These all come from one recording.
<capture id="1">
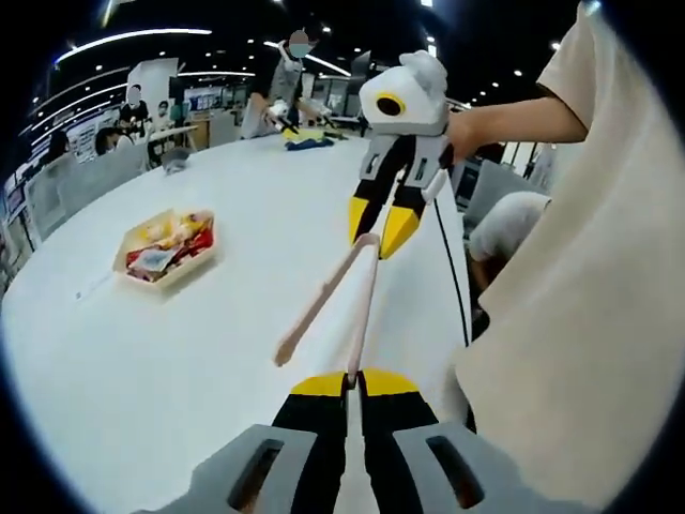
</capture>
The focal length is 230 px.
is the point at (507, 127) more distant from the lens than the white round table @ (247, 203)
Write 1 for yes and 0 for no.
0
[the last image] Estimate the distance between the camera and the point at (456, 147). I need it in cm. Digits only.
21.6
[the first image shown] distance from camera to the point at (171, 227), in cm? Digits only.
33.7
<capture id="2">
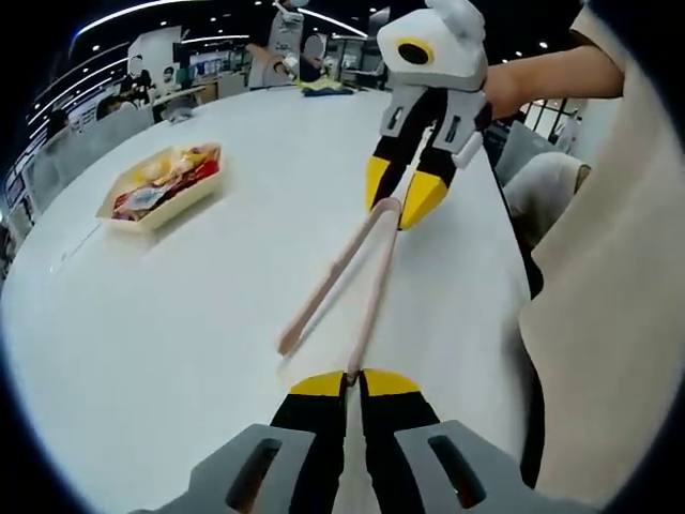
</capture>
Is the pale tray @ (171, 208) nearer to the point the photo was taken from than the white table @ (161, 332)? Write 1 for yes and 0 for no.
0
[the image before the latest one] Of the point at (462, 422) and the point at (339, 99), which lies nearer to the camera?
point at (462, 422)
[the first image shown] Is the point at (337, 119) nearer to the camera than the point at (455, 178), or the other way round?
point at (337, 119)
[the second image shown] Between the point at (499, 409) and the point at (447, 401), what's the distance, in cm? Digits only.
5.3
